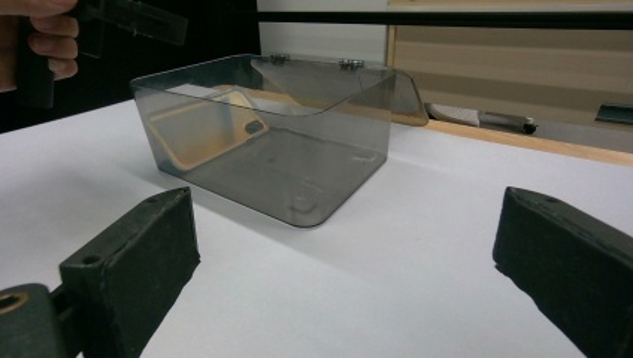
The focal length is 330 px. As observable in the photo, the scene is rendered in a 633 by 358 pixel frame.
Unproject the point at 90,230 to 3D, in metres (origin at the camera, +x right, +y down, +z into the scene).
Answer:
(-0.191, 0.043, 0.274)

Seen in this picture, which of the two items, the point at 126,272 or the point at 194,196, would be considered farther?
the point at 194,196

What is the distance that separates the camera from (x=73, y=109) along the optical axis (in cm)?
120.0

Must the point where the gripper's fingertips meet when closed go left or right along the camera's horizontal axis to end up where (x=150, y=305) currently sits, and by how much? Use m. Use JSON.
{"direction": "left", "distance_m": 0.045}

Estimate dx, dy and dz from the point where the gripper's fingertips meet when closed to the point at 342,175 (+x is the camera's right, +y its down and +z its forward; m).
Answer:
(0.015, -0.012, 0.166)

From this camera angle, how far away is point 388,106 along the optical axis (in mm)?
321

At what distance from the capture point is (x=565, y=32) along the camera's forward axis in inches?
42.18

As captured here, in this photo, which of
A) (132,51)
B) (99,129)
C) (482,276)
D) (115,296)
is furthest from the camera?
(132,51)

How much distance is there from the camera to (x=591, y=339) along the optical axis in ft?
0.232

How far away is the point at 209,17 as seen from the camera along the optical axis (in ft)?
4.786

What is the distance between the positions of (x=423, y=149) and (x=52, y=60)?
0.385 meters

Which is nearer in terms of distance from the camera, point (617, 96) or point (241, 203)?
point (241, 203)

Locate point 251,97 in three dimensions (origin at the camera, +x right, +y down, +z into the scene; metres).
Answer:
(-0.090, -0.117, 0.461)

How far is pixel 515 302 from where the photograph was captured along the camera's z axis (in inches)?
7.90

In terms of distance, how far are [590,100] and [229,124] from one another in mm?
1362

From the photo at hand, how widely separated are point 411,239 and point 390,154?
15.0cm

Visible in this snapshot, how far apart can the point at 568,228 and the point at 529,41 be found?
4.494ft

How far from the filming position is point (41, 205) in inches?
12.22

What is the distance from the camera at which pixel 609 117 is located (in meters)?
1.110

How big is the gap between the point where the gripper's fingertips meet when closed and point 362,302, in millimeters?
118

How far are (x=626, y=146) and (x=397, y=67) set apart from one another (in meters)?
1.226

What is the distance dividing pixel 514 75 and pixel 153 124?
1.321 meters

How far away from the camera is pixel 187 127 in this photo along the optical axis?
0.959 ft

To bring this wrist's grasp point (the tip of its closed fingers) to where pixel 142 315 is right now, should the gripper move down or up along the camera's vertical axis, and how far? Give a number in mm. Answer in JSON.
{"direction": "down", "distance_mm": 20}

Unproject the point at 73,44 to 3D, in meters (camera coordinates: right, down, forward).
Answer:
(-0.214, -0.121, 0.285)

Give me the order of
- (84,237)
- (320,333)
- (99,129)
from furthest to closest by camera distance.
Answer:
1. (99,129)
2. (84,237)
3. (320,333)

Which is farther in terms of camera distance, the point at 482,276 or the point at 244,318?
the point at 482,276
